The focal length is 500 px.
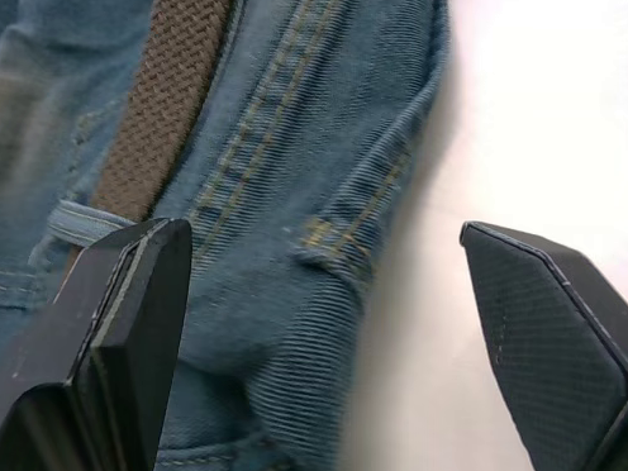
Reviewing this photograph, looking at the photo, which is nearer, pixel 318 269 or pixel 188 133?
pixel 318 269

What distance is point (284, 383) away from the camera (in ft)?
0.351

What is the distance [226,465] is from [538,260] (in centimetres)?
8.0

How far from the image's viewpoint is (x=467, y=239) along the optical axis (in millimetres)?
98

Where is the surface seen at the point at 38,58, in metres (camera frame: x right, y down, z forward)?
(-0.118, -0.076, 0.207)

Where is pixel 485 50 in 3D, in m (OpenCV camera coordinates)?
(0.051, -0.055, 0.150)

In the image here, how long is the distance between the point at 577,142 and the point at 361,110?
0.058 m

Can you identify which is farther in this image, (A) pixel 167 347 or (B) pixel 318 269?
(B) pixel 318 269

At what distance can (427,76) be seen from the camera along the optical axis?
0.481 feet

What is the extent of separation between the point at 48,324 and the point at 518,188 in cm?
11.2

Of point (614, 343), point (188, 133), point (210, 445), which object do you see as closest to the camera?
point (614, 343)

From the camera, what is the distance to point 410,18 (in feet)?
0.500

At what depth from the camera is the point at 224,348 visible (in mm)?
115

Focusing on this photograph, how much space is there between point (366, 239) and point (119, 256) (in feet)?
0.207

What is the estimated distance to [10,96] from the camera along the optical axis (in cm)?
20.1

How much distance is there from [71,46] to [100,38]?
0.015 metres

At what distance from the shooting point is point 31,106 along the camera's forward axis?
0.201 metres

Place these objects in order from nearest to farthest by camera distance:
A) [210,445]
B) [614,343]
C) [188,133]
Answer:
[614,343], [210,445], [188,133]

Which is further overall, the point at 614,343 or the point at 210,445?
the point at 210,445

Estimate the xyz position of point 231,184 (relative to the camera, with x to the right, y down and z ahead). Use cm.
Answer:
(-2.5, -1.5, 14.8)

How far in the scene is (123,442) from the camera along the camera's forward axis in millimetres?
64

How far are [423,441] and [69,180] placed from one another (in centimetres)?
14.9

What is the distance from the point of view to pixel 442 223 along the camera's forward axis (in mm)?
131
